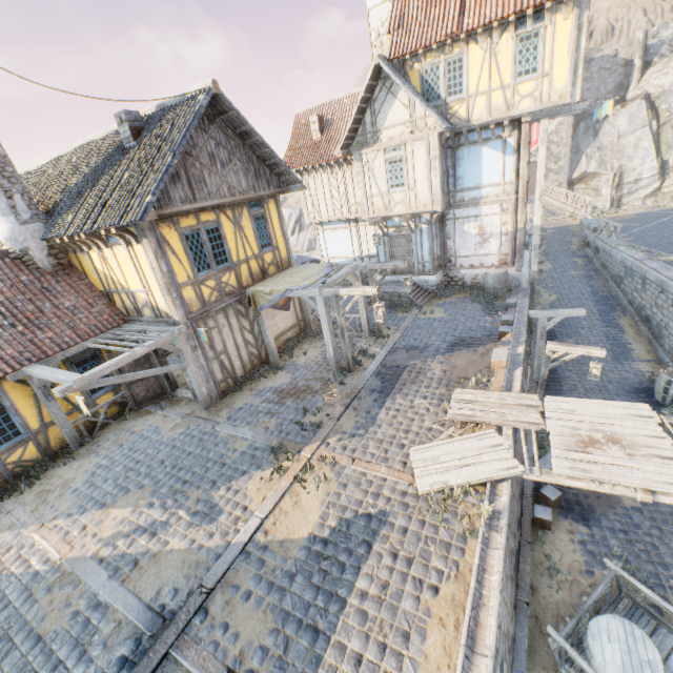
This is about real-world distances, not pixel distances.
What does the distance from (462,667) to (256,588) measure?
3252 millimetres

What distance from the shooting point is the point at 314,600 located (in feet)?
17.5

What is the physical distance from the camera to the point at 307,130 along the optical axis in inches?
747

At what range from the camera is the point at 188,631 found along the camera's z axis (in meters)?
5.24

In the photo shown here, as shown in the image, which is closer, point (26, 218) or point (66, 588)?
point (66, 588)

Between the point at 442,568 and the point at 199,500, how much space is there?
526cm

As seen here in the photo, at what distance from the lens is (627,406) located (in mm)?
7547

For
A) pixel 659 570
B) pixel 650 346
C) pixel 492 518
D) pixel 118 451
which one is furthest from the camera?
pixel 650 346

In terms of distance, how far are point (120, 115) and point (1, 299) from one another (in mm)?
6298

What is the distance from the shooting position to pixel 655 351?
14398 millimetres

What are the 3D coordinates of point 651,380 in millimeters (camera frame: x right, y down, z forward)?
(12167, 1686, 13000)

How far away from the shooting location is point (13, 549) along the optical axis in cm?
725

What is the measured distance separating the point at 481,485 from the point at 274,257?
1034 cm

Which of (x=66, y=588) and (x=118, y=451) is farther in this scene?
(x=118, y=451)

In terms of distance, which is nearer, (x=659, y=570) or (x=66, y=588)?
(x=66, y=588)

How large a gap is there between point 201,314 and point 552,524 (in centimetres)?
1152

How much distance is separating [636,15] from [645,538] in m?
86.7

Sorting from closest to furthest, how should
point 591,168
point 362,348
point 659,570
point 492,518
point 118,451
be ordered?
point 492,518 → point 659,570 → point 118,451 → point 362,348 → point 591,168

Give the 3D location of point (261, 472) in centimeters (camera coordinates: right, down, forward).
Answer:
(-179, 324, 800)

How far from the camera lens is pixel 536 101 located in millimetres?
12219

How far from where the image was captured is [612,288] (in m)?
18.5

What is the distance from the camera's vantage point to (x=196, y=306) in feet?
33.6

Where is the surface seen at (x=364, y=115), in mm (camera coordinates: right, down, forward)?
(1243, -9872, 15008)
